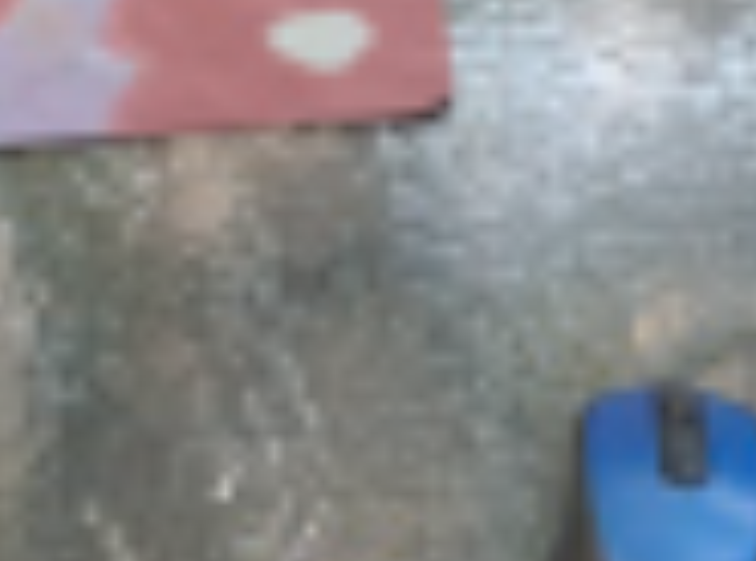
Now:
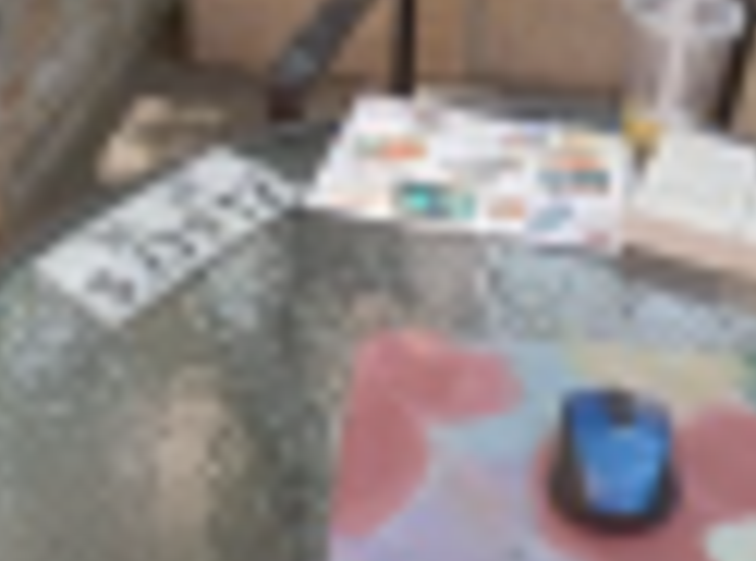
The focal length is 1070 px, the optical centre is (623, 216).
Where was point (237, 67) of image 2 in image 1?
out of view
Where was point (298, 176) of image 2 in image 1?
out of view
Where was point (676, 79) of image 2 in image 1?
out of view
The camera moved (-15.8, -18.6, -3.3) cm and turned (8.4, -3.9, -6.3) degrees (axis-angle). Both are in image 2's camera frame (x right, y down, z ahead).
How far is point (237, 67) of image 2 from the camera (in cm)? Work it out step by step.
In image 1: out of view, so can't triangulate
Depth by eye ~ 235.7 cm
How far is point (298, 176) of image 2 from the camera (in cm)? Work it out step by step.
In image 1: out of view, so can't triangulate
Depth by eye ~ 70.6 cm
